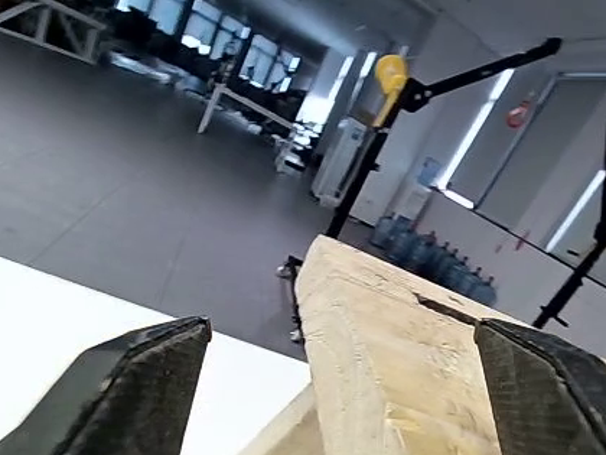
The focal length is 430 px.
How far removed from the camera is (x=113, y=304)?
0.459 m

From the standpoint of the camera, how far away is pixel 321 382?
111 millimetres

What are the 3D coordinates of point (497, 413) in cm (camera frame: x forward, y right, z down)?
(7.9, 3.8, 3.7)

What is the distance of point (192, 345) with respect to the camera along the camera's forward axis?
9.0 cm

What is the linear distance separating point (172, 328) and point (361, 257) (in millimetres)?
95

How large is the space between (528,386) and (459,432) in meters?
0.021

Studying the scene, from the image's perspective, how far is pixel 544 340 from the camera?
74 mm

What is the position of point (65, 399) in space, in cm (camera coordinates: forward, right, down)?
(6.2, -3.3, 2.4)

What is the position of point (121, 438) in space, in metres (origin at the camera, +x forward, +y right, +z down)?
(0.064, -0.027, 0.031)

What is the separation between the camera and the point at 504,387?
0.078 m

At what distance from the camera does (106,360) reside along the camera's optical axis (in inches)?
2.77

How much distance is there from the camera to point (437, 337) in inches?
5.11

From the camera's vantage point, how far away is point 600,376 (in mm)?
62

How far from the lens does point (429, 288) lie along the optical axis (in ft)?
0.589

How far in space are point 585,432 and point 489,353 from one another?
0.105ft
